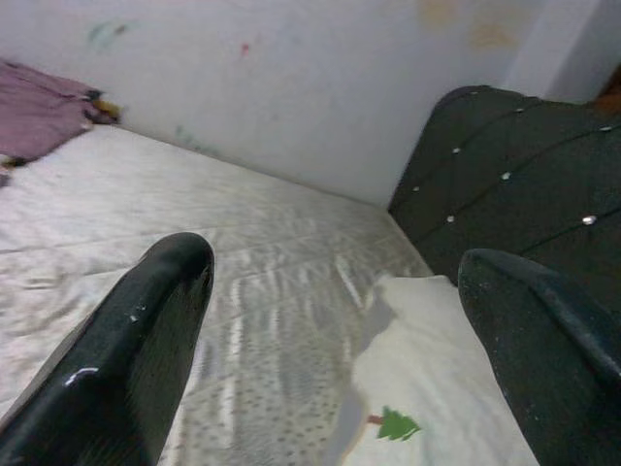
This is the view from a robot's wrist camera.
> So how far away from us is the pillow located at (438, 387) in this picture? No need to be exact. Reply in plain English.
The picture puts the pillow located at (438, 387) at a depth of 0.46 m.
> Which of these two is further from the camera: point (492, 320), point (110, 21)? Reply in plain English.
Of point (492, 320) and point (110, 21), the camera is farther from point (110, 21).
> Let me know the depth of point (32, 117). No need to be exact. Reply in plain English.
Point (32, 117) sits 1.05 m from the camera.
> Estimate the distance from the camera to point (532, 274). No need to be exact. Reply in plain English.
The camera's distance to point (532, 274) comes out to 0.08 m.
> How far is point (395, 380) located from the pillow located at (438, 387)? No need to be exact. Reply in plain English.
The distance of point (395, 380) from the pillow located at (438, 387) is about 0.05 m.
